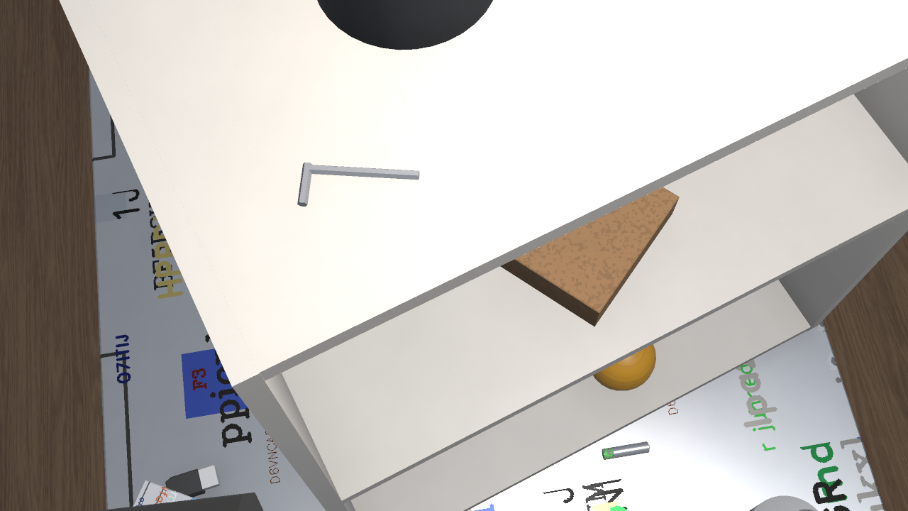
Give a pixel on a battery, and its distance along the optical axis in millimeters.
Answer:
[626, 451], 988 millimeters

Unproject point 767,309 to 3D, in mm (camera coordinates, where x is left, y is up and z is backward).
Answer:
(-313, -54, -1040)

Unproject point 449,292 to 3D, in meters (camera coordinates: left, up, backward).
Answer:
(0.003, -0.026, -0.737)

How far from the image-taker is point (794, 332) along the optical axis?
1030mm

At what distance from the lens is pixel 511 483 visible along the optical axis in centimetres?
97.5

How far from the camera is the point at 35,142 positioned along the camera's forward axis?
81.50 inches

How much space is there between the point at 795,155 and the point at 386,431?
0.365 m

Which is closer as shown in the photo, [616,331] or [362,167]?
[362,167]

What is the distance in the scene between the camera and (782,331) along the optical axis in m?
1.031

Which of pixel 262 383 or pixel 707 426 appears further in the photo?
pixel 707 426

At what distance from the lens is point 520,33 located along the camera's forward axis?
0.471 m

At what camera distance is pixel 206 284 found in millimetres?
425

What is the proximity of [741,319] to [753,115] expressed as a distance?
2.020ft

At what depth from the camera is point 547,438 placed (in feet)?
3.254

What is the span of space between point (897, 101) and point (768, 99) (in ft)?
1.146

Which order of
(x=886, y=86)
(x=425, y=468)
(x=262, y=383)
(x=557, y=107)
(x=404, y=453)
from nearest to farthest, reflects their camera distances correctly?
(x=262, y=383) < (x=557, y=107) < (x=404, y=453) < (x=886, y=86) < (x=425, y=468)

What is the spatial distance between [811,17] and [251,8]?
0.838 ft

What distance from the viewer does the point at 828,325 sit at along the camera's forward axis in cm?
190.3
